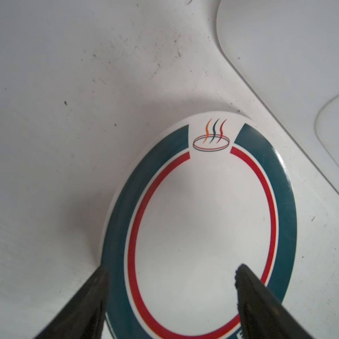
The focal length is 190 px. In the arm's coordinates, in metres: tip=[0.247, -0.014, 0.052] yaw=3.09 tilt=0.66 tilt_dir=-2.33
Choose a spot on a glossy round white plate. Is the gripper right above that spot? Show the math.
Glossy round white plate: pixel (201, 234)
Going straight down, the gripper lands at: (143, 247)
Error right in the image ≈ 0.046 m
Error up in the image ≈ 0.001 m
Image right, in the arm's axes = (cos(yaw), sin(yaw)) = (cos(3.09), sin(3.09)) = (-0.999, 0.052)
Image up, in the arm's axes = (-sin(yaw), cos(yaw)) = (-0.052, -0.999)
Move = error right × image right + error up × image up = 0.046 × (-0.999, 0.052) + 0.001 × (-0.052, -0.999) = (-0.046, 0.001) m
Target = tip + move = (0.247, -0.014) + (-0.046, 0.001) = (0.201, -0.013) m
Distance to move = √((-0.046)² + 0.001²) = 0.046 m
Lined up (within 0.02 m)? 0.046 ≥ 0.02, so no
